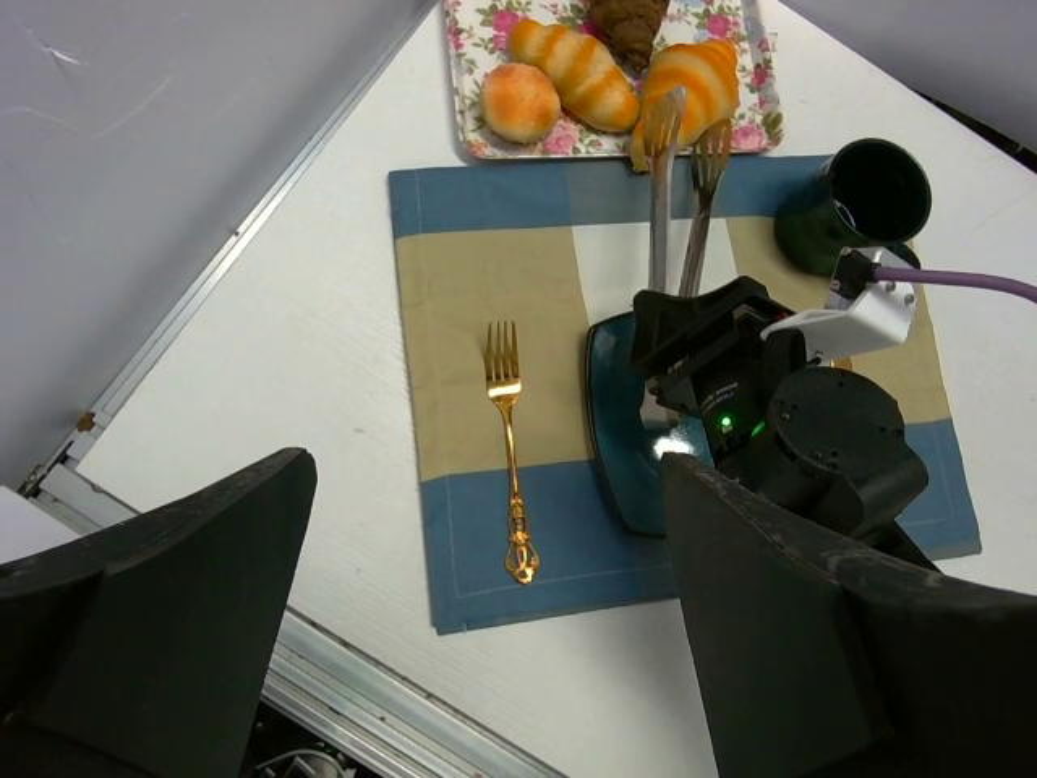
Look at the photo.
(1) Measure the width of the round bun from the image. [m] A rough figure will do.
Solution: 0.06 metres.
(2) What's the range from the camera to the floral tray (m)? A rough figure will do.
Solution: 0.56 metres.
